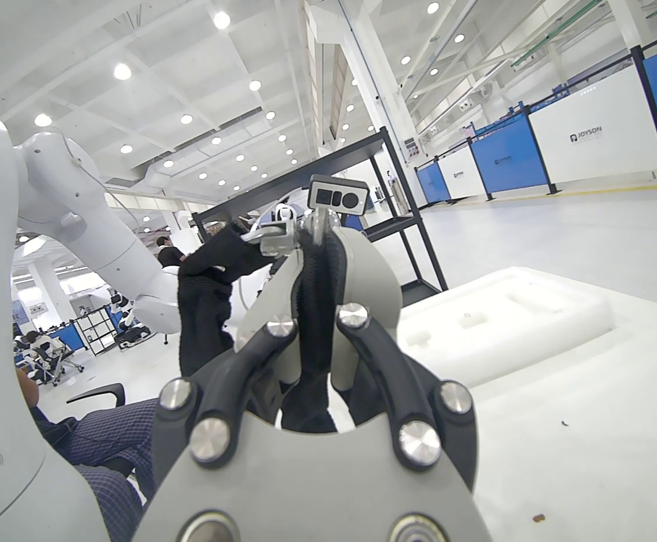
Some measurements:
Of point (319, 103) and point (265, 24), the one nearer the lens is point (265, 24).
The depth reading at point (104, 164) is 20.4 feet.
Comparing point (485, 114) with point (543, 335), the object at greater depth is point (485, 114).
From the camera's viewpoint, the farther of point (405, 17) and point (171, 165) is point (171, 165).
